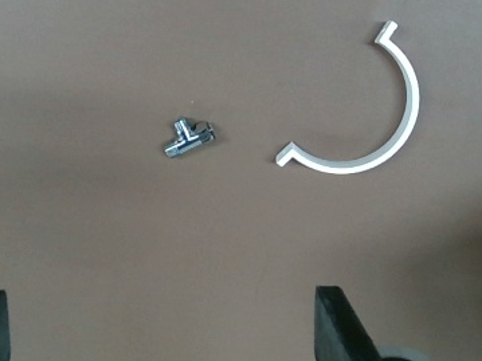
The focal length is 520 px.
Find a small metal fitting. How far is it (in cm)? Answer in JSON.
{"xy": [188, 137], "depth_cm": 58.0}
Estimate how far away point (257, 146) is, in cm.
58.9
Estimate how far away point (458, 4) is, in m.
0.545
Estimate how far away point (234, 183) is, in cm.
59.8
